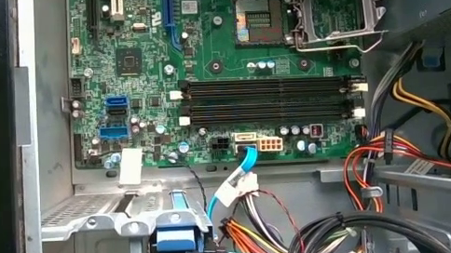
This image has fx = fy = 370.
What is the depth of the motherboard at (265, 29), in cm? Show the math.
Real size ≈ 24.4 cm
Edge pixels: (70, 33), (373, 27)
Size in the image = √((373 − 70)² + (33 − 27)²) = 303 px
Depth = focal length × real size / size in the image = 370 × 24.4 / 303 = 29.8 cm
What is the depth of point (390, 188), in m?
0.292
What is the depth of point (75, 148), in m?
0.291
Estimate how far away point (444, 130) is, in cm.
32.3
